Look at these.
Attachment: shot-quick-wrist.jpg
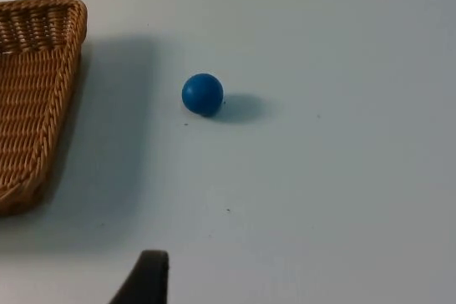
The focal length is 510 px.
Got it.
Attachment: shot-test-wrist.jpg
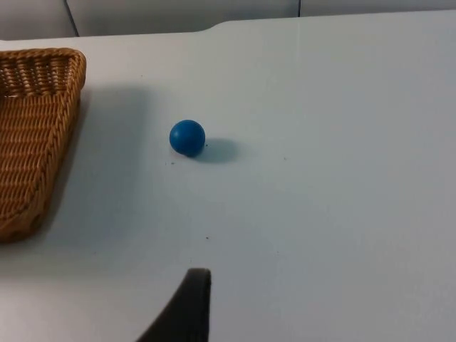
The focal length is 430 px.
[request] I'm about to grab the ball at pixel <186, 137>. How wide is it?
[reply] 0.044 m
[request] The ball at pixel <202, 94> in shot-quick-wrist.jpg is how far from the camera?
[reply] 0.511 m
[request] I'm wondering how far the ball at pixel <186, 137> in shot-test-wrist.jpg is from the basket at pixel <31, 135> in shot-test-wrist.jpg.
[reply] 0.216 m
